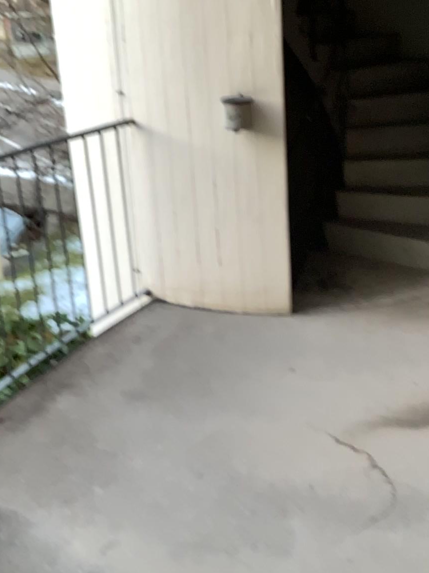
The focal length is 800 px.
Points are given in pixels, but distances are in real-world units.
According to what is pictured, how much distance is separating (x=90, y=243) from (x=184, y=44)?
117 centimetres

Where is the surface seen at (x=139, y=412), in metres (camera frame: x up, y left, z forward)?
(-0.51, 0.30, 3.31)

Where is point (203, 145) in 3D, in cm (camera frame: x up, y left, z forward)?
(72, 6, 408)

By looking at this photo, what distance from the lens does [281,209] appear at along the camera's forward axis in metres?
4.07

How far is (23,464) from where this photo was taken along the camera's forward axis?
2.99m

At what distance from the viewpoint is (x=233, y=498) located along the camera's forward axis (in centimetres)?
271

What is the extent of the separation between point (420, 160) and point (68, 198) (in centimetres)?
206

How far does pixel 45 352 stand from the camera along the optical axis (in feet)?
12.6

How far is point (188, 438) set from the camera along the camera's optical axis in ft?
10.1

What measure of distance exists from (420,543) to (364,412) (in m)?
0.83

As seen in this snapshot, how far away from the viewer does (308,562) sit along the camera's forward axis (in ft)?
7.84

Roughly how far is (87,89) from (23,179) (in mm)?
968

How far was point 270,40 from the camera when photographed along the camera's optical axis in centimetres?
379

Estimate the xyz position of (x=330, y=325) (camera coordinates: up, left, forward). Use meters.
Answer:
(-0.20, -0.59, 4.08)

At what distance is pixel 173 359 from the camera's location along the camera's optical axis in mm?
3781

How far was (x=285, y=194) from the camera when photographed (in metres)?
4.09
